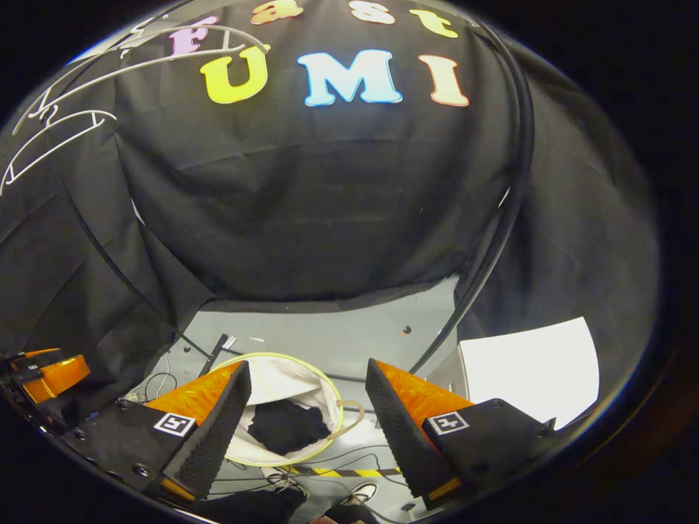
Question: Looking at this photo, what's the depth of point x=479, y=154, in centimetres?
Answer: 72.3 centimetres.

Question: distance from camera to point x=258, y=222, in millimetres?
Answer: 874 millimetres.

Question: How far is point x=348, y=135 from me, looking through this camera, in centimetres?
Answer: 69.3 centimetres.

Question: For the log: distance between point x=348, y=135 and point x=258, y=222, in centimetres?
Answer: 52.0 centimetres.

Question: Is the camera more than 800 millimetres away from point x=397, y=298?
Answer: Yes.

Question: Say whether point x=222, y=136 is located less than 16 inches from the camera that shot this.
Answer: No.

